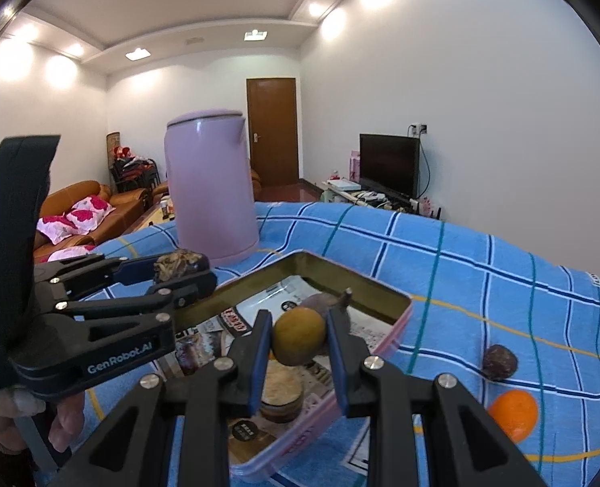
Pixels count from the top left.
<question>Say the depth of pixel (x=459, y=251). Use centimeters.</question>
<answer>28.7 centimeters</answer>
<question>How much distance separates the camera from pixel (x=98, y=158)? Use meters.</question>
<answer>2.892 meters</answer>
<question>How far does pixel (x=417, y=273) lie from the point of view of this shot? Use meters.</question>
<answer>0.291 meters</answer>
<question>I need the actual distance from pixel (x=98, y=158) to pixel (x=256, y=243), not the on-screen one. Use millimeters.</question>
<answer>4348 millimeters</answer>
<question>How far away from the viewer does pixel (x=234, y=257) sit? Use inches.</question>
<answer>14.4 inches</answer>
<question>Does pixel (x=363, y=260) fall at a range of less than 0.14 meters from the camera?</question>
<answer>No</answer>
